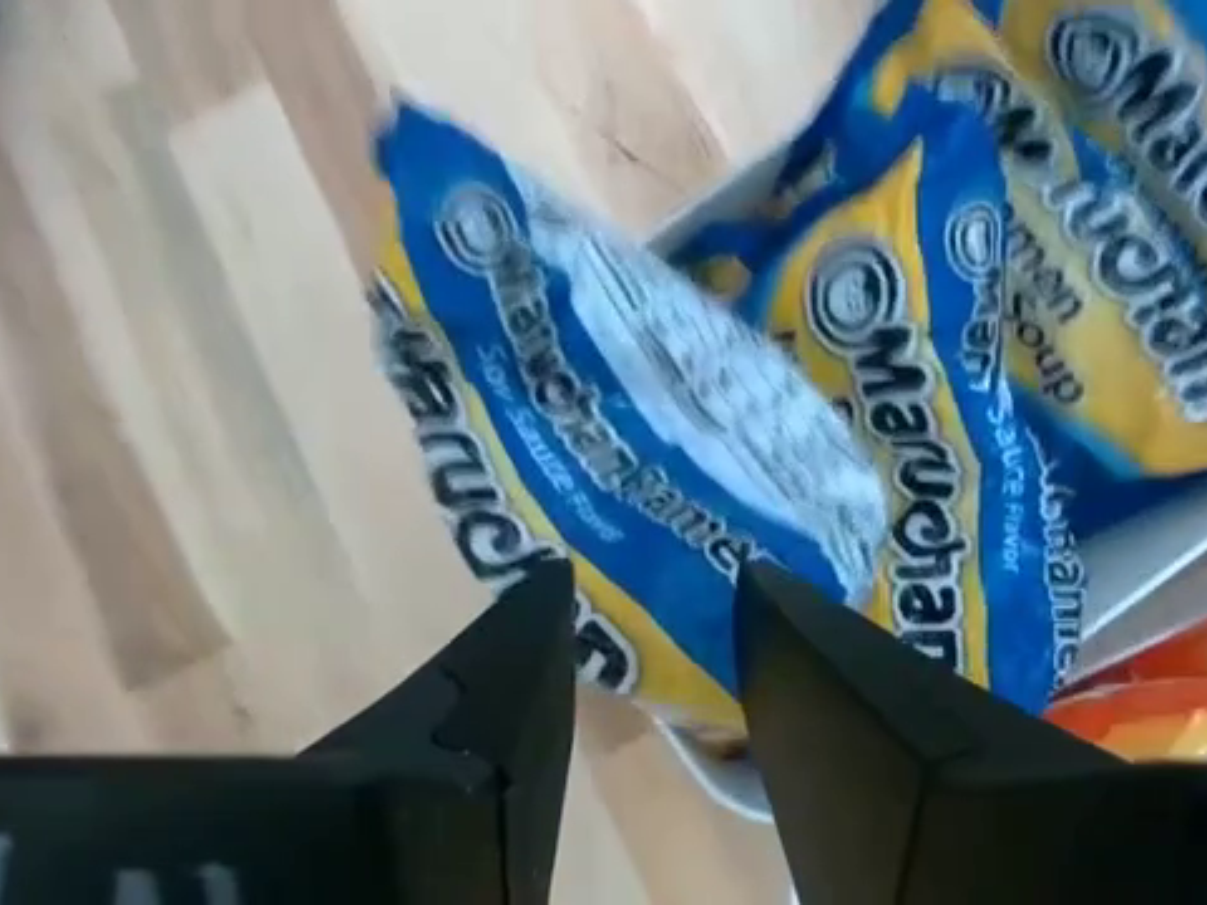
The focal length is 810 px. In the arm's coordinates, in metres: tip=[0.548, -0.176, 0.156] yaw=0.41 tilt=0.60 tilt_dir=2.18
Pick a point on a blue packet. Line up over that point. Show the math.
Blue packet: at (632, 514)
Going straight down, the gripper lands at: (667, 604)
Gap right in the image ≈ -0.005 m
Gap up in the image ≈ 0.015 m
Image right, in the arm's axes = (cos(yaw), sin(yaw)) = (cos(0.41), sin(0.41)) = (0.917, 0.399)
Image up, in the arm's axes = (-sin(yaw), cos(yaw)) = (-0.399, 0.917)
Move = gap right · image right + gap up · image up = -0.005 · (0.917, 0.399) + 0.015 · (-0.399, 0.917) = (-0.011, 0.012) m
Goal = tip + move = (0.548, -0.176) + (-0.011, 0.012) = (0.537, -0.164) m
Distance to move = √((-0.011)² + 0.012²) = 0.016 m
Lined up before moving (within 0.02 m)? 0.016 < 0.02, so yes
